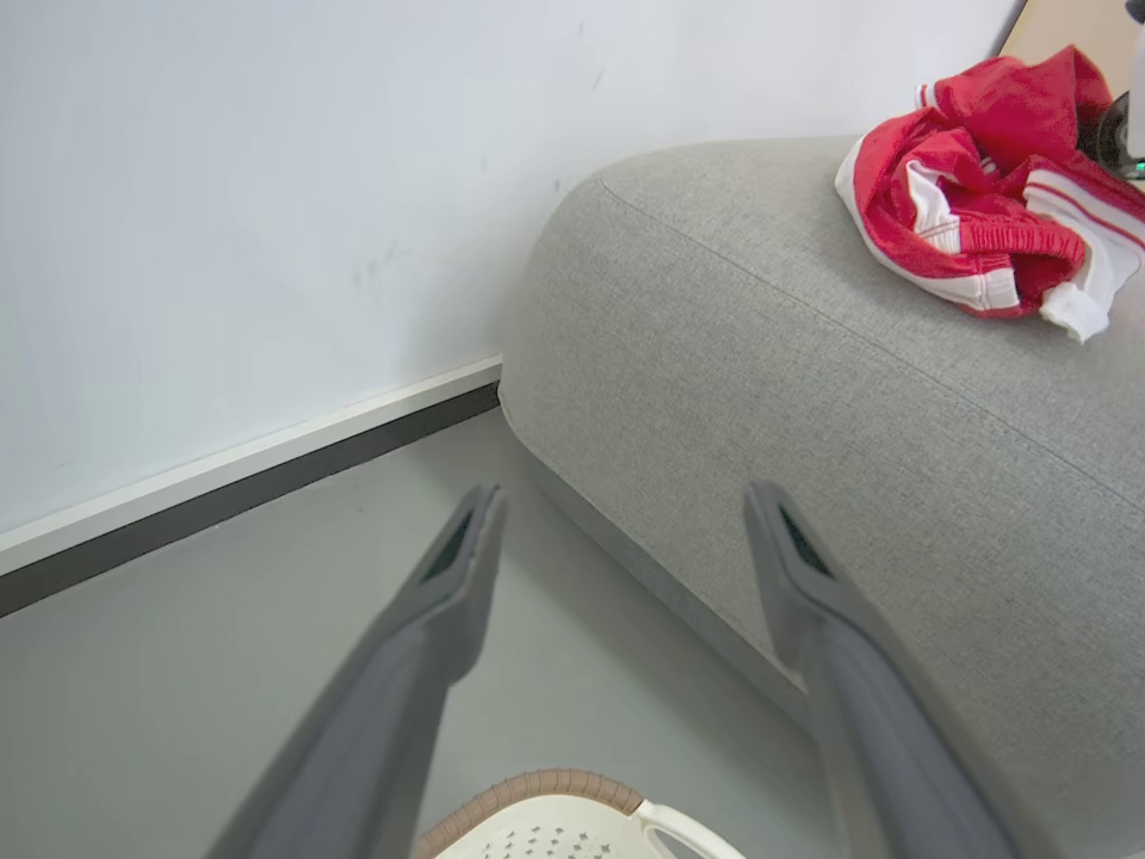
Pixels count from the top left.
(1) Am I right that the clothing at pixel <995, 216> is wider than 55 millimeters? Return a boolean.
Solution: true
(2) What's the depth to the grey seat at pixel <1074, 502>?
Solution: About 0.274 meters.
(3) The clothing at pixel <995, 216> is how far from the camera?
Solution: Roughly 0.306 meters from the viewpoint.
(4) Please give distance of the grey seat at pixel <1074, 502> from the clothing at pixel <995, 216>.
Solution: Somewhere around 0.156 meters.
